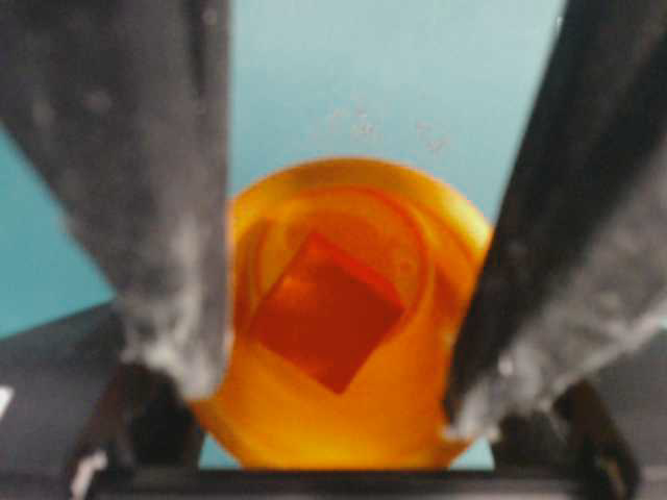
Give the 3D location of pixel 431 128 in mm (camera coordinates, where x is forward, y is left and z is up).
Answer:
(263, -44, 46)

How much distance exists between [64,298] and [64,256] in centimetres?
1.6

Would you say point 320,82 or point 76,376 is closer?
point 76,376

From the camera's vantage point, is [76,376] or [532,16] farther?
[532,16]

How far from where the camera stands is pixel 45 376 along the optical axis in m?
0.08

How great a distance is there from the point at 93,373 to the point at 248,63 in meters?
0.20

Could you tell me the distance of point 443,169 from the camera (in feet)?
0.86

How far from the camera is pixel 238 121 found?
10.22 inches

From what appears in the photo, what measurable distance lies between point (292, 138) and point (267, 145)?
0.01 m

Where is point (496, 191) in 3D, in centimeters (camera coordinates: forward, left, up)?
(26.1, -6.9, 2.2)

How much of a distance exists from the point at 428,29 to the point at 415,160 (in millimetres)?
53

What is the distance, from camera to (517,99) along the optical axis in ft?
0.87

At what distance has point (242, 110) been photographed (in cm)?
26.0

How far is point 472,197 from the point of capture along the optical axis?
262mm

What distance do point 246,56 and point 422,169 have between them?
0.08 meters

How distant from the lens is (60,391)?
8.0cm

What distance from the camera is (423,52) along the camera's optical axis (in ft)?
0.87

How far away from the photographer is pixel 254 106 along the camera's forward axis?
261 millimetres

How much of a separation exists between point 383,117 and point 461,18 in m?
0.05

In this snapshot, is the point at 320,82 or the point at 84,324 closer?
the point at 84,324

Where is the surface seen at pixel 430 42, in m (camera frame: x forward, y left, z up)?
(0.264, -0.044, 0.081)
